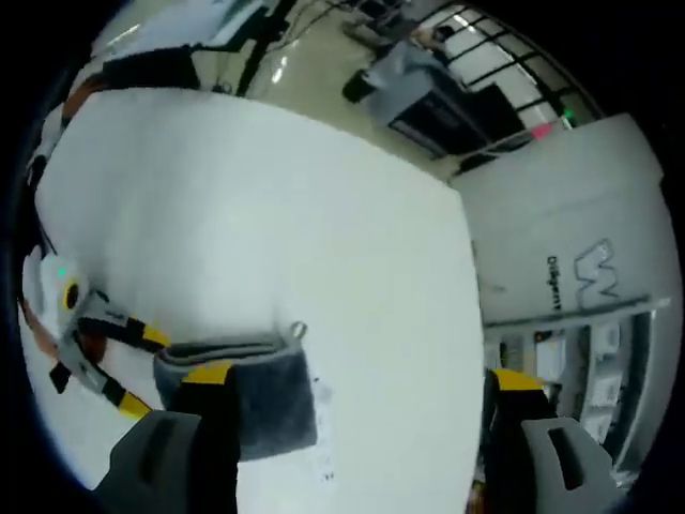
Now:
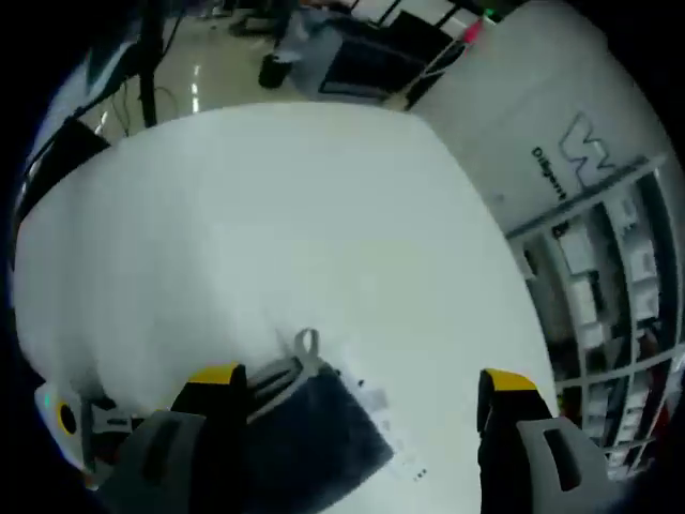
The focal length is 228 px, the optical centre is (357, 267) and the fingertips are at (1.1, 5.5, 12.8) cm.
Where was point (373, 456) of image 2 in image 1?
[303, 432]
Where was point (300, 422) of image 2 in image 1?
[268, 380]
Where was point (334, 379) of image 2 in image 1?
[304, 364]
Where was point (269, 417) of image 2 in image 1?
[244, 368]
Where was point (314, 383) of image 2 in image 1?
[291, 359]
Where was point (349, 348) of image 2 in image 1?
[317, 351]
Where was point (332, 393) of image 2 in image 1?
[297, 372]
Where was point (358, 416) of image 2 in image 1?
[307, 397]
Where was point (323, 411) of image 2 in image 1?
[285, 382]
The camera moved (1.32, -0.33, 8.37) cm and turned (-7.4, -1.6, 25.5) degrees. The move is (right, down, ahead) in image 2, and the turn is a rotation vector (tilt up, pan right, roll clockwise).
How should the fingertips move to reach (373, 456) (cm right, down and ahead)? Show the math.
In image 1: (303, 432)
Lens distortion: too large to triangulate
Depth ≈ 16.9 cm
Right of the camera ≈ 1.6 cm
Down from the camera ≈ 19.0 cm
From the fingertips = (right, down, depth) - fingertips = (1.6, 19.0, 16.9) - (1.1, 5.5, 12.8) = (0.5, 13.5, 4.1) cm
Between the fingers? no
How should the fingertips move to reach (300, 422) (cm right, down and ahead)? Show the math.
In image 1: (268, 380)
Lens distortion: too large to triangulate
Depth ≈ 15.6 cm
Right of the camera ≈ -4.9 cm
Down from the camera ≈ 13.2 cm
From the fingertips = (right, down, depth) - fingertips = (-4.9, 13.2, 15.6) - (1.1, 5.5, 12.8) = (-6.0, 7.7, 2.8) cm
Between the fingers? no
